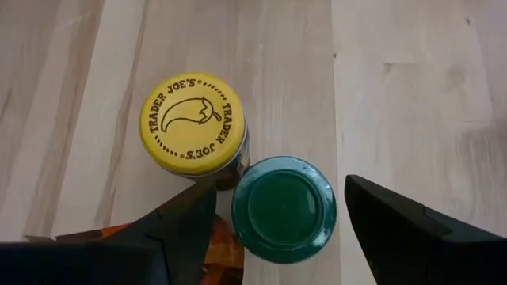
(1) Pick the yellow-lidded jar located at (191,123) as your reference: is the green-lidded jar located at (283,207) to the left or to the right in the frame?
1. right
2. left
Solution: 1.
(2) Is the green-lidded jar located at (283,207) narrow enough for the jaws at an opening of 19 millimeters?
1. Yes
2. No
Solution: 2.
(3) Considering only the vertical axis of the image, is the yellow-lidded jar located at (191,123) down or up from the green-lidded jar located at (283,207)?
1. down
2. up
Solution: 2.
